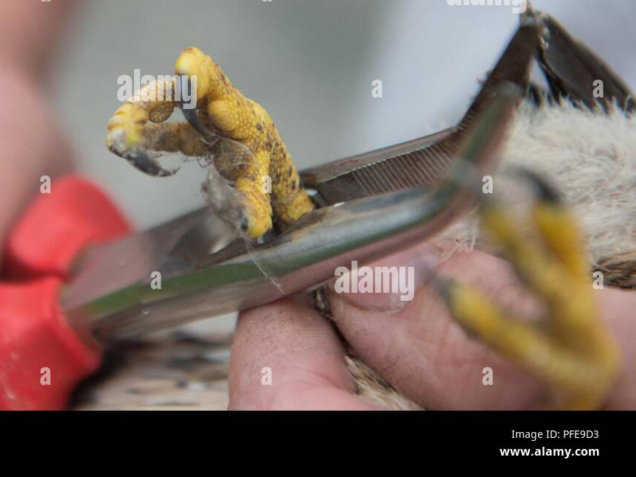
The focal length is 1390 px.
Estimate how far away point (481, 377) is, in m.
0.23
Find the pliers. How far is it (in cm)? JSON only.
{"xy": [207, 253], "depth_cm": 24.9}
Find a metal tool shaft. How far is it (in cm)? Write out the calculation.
Position in the image: (280, 263)
Opposite edges: (69, 317), (491, 167)
Apparent span = √((491 - 69)² + (317 - 167)²) = 448 px
True span ≈ 7.7 cm
Depth = focal length · true span / apparent span = 1390 · 7.7 / 448 = 23.9 cm
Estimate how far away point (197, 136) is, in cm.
23.5
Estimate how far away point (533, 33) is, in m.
0.25
